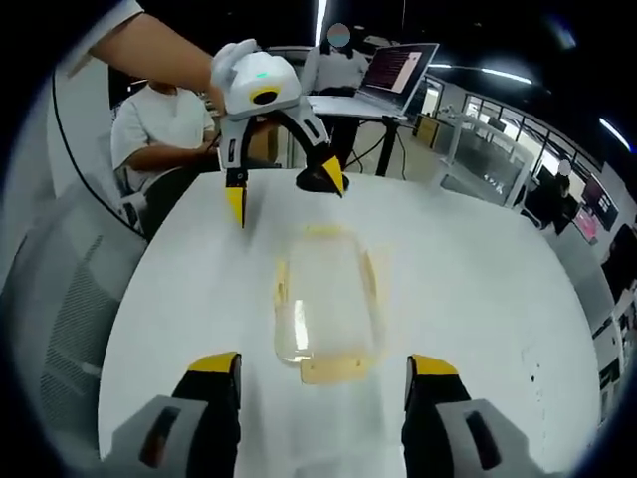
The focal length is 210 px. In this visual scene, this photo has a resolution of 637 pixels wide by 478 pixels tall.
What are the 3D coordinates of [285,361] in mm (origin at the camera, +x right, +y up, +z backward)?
(-33, -103, -179)

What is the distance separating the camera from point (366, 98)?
0.510 m

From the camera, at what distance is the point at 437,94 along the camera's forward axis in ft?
11.214

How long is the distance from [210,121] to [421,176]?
2.453 meters

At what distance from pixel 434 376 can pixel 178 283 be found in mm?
275

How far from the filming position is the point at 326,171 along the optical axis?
0.225 m

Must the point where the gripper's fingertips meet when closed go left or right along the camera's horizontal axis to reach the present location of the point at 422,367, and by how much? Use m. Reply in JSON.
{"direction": "right", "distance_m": 0.036}

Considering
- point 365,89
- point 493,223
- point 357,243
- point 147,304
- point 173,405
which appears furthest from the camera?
point 365,89

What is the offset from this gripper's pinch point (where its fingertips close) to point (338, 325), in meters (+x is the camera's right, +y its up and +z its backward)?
(0.008, -0.019, -0.083)

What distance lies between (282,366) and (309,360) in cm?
2.6

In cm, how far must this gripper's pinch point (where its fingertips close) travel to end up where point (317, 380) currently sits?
7.6

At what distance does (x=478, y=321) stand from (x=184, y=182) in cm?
85.4

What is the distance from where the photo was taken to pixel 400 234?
326 millimetres

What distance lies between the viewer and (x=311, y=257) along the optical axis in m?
0.273

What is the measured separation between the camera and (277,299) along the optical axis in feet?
0.742

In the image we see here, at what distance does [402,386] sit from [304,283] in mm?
161

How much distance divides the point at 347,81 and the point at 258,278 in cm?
143.9

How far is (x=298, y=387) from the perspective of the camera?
16.3 centimetres

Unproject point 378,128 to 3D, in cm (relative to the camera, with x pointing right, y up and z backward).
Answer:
(104.7, 224.5, -316.2)

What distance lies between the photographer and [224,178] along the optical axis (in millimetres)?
402

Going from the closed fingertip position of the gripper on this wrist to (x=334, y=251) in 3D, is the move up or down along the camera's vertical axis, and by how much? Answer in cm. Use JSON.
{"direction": "up", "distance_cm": 5.9}

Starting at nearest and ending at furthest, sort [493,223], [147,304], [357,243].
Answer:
[147,304] < [357,243] < [493,223]

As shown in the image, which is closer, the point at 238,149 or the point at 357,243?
the point at 238,149

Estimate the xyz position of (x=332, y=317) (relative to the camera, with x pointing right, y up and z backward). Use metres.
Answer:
(0.014, -0.068, -0.217)

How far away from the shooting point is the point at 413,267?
0.915 ft

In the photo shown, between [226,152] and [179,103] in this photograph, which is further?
[179,103]

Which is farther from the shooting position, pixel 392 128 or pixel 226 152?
pixel 392 128
